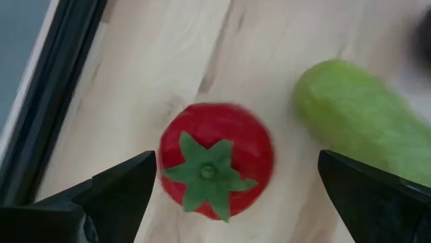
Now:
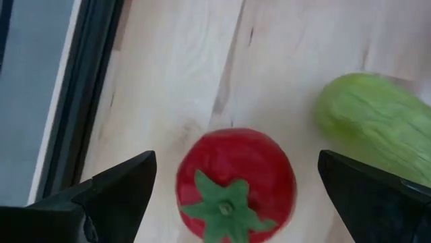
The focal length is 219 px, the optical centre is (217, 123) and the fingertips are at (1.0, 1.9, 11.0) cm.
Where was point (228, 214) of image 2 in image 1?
[210, 178]
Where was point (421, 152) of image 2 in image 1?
[386, 129]
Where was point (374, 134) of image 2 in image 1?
[346, 112]
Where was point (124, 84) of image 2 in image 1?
[109, 57]
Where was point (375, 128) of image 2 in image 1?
[348, 107]
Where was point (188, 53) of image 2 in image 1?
[177, 34]
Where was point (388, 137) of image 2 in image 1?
[359, 115]
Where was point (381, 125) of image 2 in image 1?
[353, 104]
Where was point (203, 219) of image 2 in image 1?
[183, 183]
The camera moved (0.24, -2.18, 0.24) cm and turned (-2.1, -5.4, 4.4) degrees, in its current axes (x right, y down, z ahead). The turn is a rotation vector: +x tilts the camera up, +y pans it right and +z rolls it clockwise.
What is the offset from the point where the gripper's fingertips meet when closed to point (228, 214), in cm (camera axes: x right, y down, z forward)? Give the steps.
Same point in image 1: (210, 178)
Lens distortion: small
Without the rotation = (210, 178) rotated by (2.1, 5.4, -4.4) degrees = (235, 169)
Shift in y = 169 - 214 = -45 px
Pixels from centre = 169 - 123 = 46 px
Depth = (focal length × move down - pixels from centre × move ahead) / shift = (219 × (-2.18) - 46 × 0.24) / (-45) = (-477.42 - 11.04) / (-45) = -488.46 / (-45) = 10.9 cm
Right of the camera = (x - centre x) × depth / focal length = (228 - 217) × 10.9 / 219 = 0.5 cm
Down from the camera = (y - centre y) × depth / focal length = (214 - 123) × 10.9 / 219 = 4.5 cm
From the fingertips = (right, down, depth) - fingertips = (0.5, 4.5, 10.9) - (1.0, 1.9, 11.0) = (-0.5, 2.6, -0.1) cm
Between the fingers? no
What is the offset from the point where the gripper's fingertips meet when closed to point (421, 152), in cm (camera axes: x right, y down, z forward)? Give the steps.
Same point in image 1: (386, 129)
Lens distortion: small
Without the rotation = (386, 129) rotated by (2.1, 5.4, -4.4) degrees = (421, 106)
Shift in y = 106 - 152 = -46 px
Pixels from centre = 106 - 123 = -17 px
Depth = (focal length × move down - pixels from centre × move ahead) / shift = (219 × (-2.18) - (-17) × 0.24) / (-46) = (-477.42 - (-4.08)) / (-46) = -473.34 / (-46) = 10.3 cm
Right of the camera = (x - centre x) × depth / focal length = (421 - 217) × 10.3 / 219 = 9.6 cm
Down from the camera = (y - centre y) × depth / focal length = (152 - 123) × 10.3 / 219 = 1.4 cm
From the fingertips = (right, down, depth) - fingertips = (9.6, 1.4, 10.3) - (1.0, 1.9, 11.0) = (8.6, -0.5, -0.7) cm
Between the fingers? no
